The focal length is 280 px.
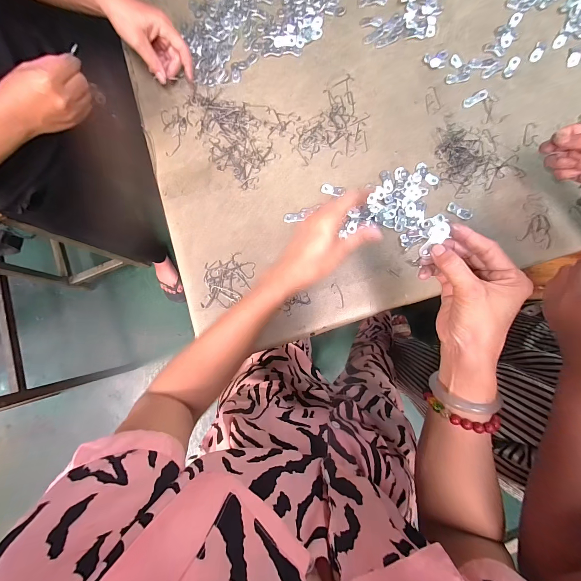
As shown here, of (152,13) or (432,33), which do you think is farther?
(432,33)

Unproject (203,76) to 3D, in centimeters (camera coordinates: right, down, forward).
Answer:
(-15.2, -37.4, 48.8)

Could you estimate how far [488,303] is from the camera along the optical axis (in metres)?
0.243

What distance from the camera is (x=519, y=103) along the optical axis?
1.464 feet

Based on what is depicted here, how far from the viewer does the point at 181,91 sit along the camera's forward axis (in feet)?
1.588

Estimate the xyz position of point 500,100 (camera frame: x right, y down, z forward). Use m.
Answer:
(0.337, -0.305, 0.448)

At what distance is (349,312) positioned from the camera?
428mm

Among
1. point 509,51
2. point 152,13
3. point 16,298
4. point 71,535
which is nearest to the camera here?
point 71,535

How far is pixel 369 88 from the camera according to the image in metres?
0.469

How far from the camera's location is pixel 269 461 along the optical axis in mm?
271

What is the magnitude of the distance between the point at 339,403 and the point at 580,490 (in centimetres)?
29.3

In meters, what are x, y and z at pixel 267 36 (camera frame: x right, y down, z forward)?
(-0.041, -0.445, 0.490)

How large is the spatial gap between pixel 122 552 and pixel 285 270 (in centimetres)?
23.9

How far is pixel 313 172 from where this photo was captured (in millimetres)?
459

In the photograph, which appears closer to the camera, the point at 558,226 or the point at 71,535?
the point at 71,535

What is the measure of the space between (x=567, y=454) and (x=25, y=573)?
1.276 ft

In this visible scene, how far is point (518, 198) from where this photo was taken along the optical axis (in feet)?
1.415

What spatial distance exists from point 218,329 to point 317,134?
36.3 cm

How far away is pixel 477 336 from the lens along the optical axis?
0.809 ft

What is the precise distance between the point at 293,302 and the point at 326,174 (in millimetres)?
217

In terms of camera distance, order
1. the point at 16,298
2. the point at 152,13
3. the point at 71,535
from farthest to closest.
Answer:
the point at 16,298, the point at 152,13, the point at 71,535

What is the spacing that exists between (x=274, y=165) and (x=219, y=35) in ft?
0.863

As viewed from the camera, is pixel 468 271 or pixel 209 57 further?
pixel 209 57
